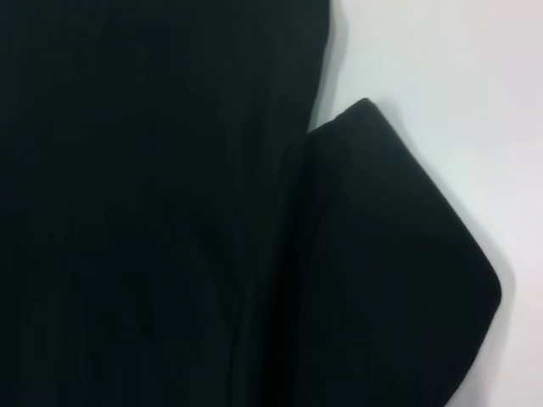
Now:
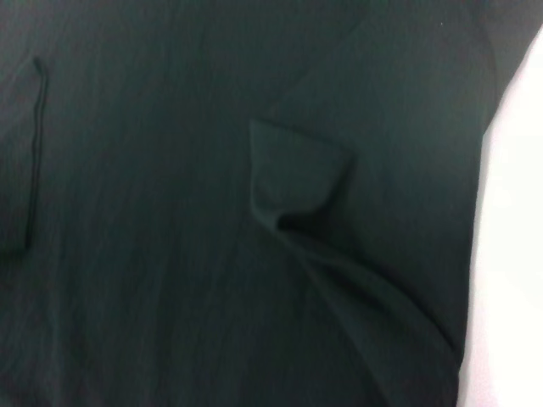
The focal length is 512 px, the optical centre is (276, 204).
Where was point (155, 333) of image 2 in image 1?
out of view
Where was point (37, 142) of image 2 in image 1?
out of view
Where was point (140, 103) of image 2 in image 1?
out of view
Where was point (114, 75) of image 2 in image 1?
out of view
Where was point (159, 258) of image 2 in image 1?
out of view
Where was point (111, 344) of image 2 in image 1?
out of view
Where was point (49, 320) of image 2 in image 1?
out of view
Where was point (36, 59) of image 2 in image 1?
out of view
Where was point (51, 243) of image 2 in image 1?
out of view
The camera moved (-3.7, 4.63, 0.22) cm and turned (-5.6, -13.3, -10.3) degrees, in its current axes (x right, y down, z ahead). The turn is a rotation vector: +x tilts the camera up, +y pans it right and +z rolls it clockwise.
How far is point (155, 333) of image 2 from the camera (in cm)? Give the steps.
Match in image 1: out of view, so can't triangulate
Estimated depth ≈ 27.4 cm
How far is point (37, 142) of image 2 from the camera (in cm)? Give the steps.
Match in image 1: out of view, so can't triangulate
Estimated depth ≈ 39.0 cm
